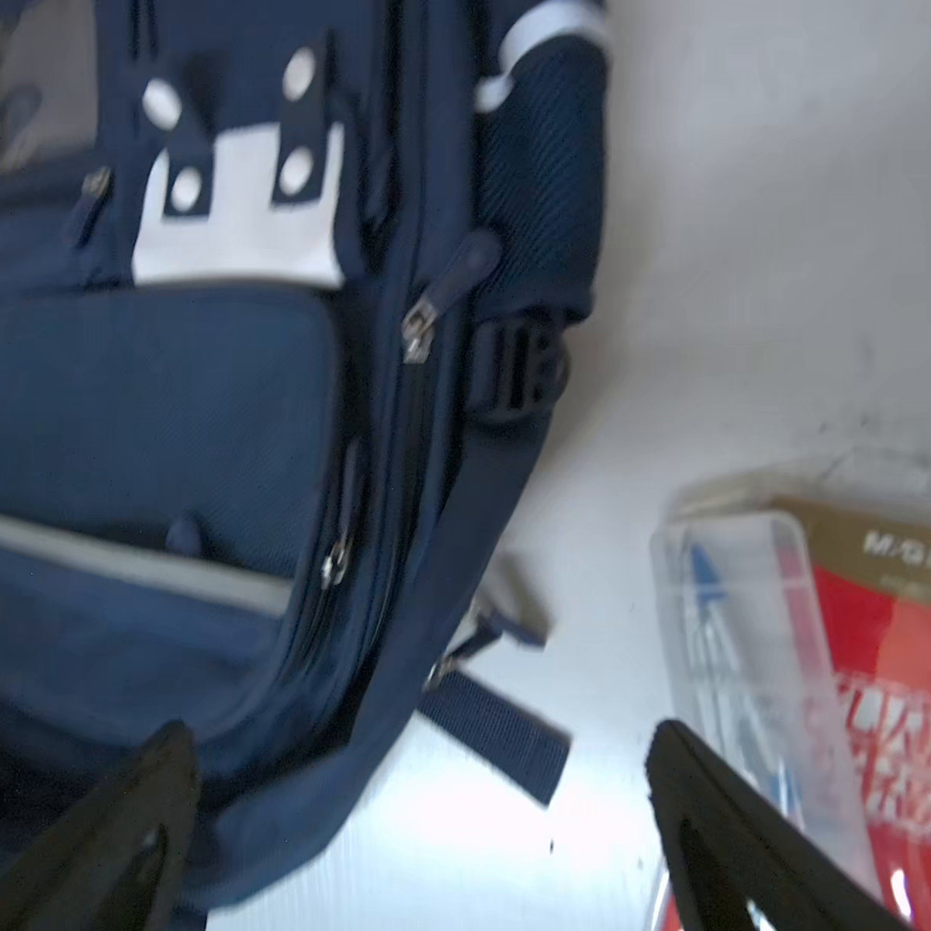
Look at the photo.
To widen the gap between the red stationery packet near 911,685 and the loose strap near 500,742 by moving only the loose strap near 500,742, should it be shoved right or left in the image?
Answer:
Left.
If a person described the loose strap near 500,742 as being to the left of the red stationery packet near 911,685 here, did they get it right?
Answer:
Yes.
